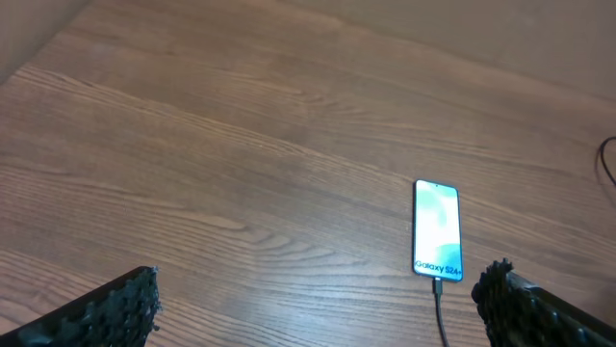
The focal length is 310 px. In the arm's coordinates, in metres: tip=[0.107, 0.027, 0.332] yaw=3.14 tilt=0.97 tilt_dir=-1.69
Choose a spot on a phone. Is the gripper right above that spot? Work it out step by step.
Phone: at (437, 239)
Spot straight below the gripper: (260, 330)
Gap right in the image ~ 0.260 m
Gap up in the image ~ 0.129 m
Image right, in the arm's axes = (cos(yaw), sin(yaw)) = (cos(3.14), sin(3.14)) = (-1.000, 0.002)
Image up, in the arm's axes = (-sin(yaw), cos(yaw)) = (-0.002, -1.000)
Move = gap right * image right + gap up * image up = 0.260 * (-1.000, 0.002) + 0.129 * (-0.002, -1.000) = (-0.260, -0.128) m
Target = tip + move = (0.107, 0.027) + (-0.260, -0.128) = (-0.153, -0.101) m
Distance to move = sqrt((-0.260)**2 + (-0.128)**2) = 0.290 m
Lined up (within 0.02 m)? 0.290 >= 0.02, so no
